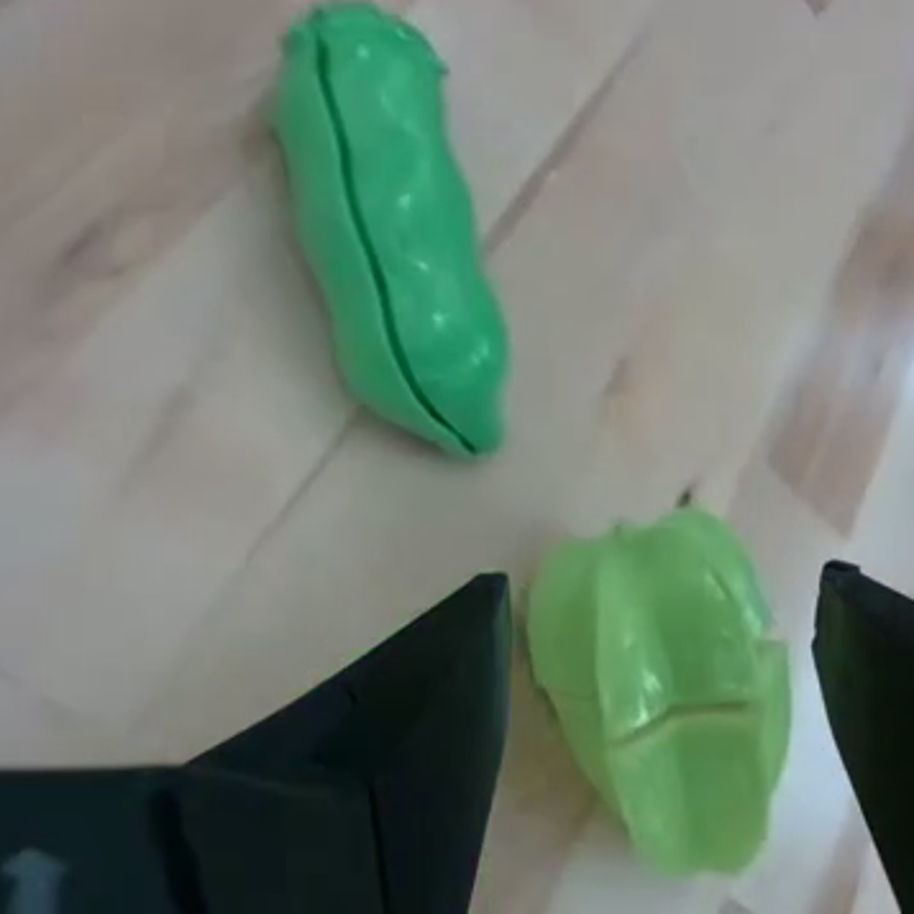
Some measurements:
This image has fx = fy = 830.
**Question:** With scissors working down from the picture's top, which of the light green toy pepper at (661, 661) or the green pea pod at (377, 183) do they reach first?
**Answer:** the green pea pod

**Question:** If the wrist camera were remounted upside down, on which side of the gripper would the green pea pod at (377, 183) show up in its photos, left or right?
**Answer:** right

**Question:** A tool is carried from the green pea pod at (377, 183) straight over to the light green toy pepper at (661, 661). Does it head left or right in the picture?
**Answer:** right

